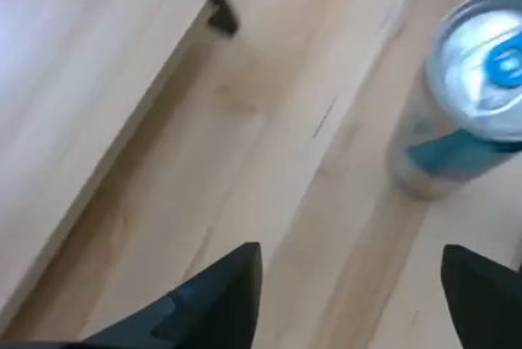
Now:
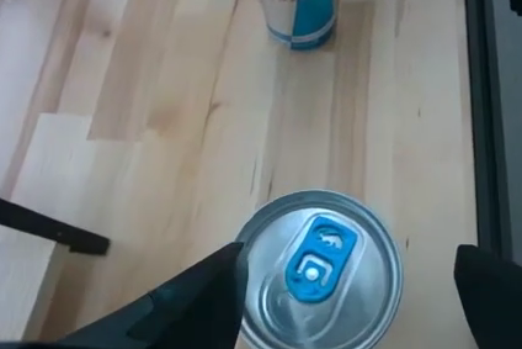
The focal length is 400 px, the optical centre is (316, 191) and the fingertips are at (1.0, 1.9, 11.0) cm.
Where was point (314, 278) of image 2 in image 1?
[507, 70]
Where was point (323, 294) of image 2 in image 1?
[510, 83]
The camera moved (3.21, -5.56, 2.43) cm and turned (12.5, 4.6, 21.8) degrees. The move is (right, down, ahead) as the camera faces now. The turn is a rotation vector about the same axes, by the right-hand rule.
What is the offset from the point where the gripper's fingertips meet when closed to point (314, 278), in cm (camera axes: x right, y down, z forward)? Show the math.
Same point in image 1: (507, 70)
Lens distortion: small
Corrected for the turn = (507, 70) rotated by (-12.5, -4.6, -21.8) degrees = (423, 110)
Disparity in y = 110 − 278 = -168 px
Pixels from centre = 110 − 191 = -81 px
Depth = (focal length × move down − pixels from centre × move ahead) / disparity = (400 × (-5.56) − (-81) × 2.43) / (-168) = (-2224 − (-196.83)) / (-168) = -2027.17 / (-168) = 12.1 cm
Right of the camera = (x − centre x) × depth / focal length = (314 − 316) × 12.1 / 400 = -0.1 cm
Down from the camera = (y − centre y) × depth / focal length = (278 − 191) × 12.1 / 400 = 2.6 cm
From the fingertips = (right, down, depth) − fingertips = (-0.1, 2.6, 12.1) − (1.0, 1.9, 11.0) = (-1.1, 0.7, 1.1) cm
Would closing now pinch that exact spot? maybe
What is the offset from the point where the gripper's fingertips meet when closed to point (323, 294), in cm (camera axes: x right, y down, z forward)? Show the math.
Same point in image 1: (510, 83)
Lens distortion: small
Corrected for the turn = (510, 83) rotated by (-12.5, -4.6, -21.8) degrees = (431, 120)
Disparity in y = 120 − 294 = -174 px
Pixels from centre = 120 − 191 = -71 px
Depth = (focal length × move down − pixels from centre × move ahead) / disparity = (400 × (-5.56) − (-71) × 2.43) / (-174) = (-2224 − (-172.53)) / (-174) = -2051.47 / (-174) = 11.8 cm
Right of the camera = (x − centre x) × depth / focal length = (323 − 316) × 11.8 / 400 = 0.2 cm
Down from the camera = (y − centre y) × depth / focal length = (294 − 191) × 11.8 / 400 = 3.0 cm
From the fingertips = (right, down, depth) − fingertips = (0.2, 3.0, 11.8) − (1.0, 1.9, 11.0) = (-0.8, 1.1, 0.8) cm
Would closing now pinch that exact spot? maybe
